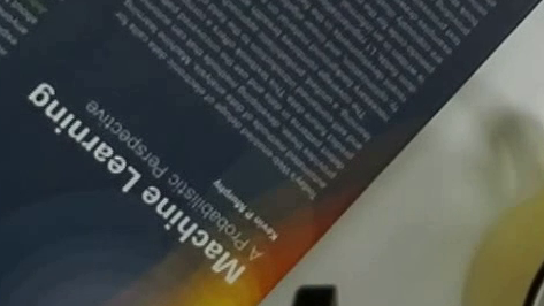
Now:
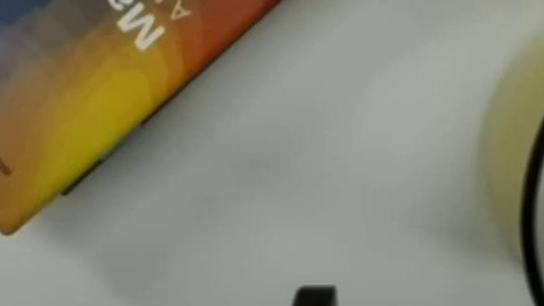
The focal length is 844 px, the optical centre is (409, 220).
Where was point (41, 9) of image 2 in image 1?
[158, 265]
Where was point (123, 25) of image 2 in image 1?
[216, 268]
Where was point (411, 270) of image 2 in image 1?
out of view
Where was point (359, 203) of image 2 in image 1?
out of view
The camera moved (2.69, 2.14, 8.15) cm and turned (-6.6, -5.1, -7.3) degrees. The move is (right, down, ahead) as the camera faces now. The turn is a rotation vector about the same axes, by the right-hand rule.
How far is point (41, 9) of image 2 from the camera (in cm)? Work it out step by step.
Same point in image 1: (158, 265)
Lens distortion: small
Corrected for the turn = (158, 265) rotated by (6.6, 5.1, 7.3) degrees = (240, 141)
Shift in x = 240 - 41 = 199 px
Pixels from centre = 240 - 409 = -169 px
Depth = (focal length · move right - pixels from centre · move ahead) / shift = (844 · 2.69 - (-169) · 8.15) / 199 = (2270.36 - (-1377.35)) / 199 = 3647.71 / 199 = 18.3 cm
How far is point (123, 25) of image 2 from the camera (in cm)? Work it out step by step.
Same point in image 1: (216, 268)
Lens distortion: small
Corrected for the turn = (216, 268) rotated by (6.6, 5.1, 7.3) degrees = (295, 151)
Shift in x = 295 - 123 = 172 px
Pixels from centre = 295 - 409 = -114 px
Depth = (focal length · move right - pixels from centre · move ahead) / shift = (844 · 2.69 - (-114) · 8.15) / 172 = (2270.36 - (-929.1)) / 172 = 3199.46 / 172 = 18.6 cm
